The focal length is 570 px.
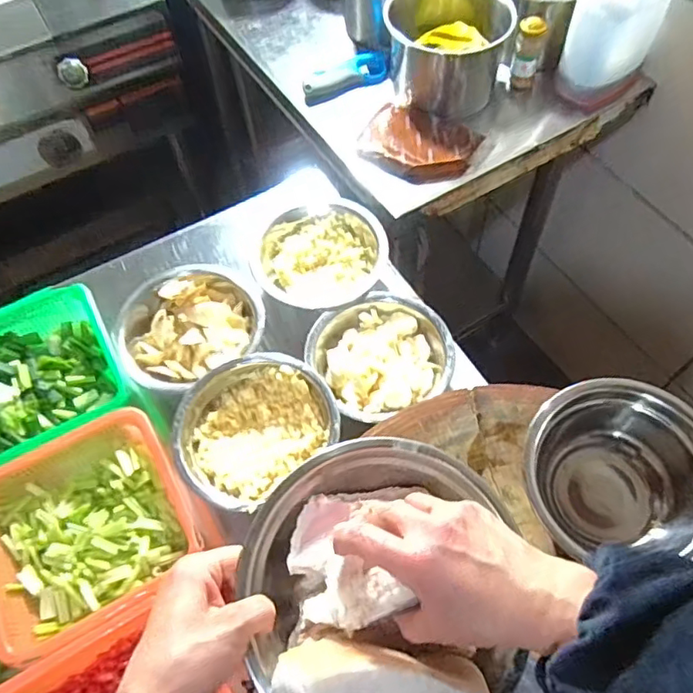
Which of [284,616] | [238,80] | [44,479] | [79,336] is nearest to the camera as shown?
[284,616]

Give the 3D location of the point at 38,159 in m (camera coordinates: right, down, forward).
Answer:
(-0.665, -0.405, 1.287)

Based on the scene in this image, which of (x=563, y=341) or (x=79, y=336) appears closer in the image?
(x=79, y=336)

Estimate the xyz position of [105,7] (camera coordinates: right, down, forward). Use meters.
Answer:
(-0.448, -0.632, 1.109)

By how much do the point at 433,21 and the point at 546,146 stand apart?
0.781 ft

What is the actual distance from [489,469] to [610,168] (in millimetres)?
733

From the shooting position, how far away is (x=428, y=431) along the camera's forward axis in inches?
20.18

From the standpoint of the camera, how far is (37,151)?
4.177 feet

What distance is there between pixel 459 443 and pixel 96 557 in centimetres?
34.4

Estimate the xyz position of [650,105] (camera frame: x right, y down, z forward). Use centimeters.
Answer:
(47.5, -37.5, 87.6)

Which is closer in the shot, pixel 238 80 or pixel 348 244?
pixel 348 244

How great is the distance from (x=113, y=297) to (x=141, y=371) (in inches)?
5.95

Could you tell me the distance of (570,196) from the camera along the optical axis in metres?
1.133

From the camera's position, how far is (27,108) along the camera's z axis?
1.194 m

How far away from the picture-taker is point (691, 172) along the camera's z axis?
872 millimetres

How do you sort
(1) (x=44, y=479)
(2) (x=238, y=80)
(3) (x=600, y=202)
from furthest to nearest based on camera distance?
(2) (x=238, y=80) > (3) (x=600, y=202) > (1) (x=44, y=479)

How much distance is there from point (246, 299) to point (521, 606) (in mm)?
441

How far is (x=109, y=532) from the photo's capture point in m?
0.528

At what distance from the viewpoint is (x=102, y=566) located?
1.709 ft

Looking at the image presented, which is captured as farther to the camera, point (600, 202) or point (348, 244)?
point (600, 202)

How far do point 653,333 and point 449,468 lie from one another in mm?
893

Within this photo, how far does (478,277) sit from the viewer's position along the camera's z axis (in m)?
1.425

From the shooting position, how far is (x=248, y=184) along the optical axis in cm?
165.9
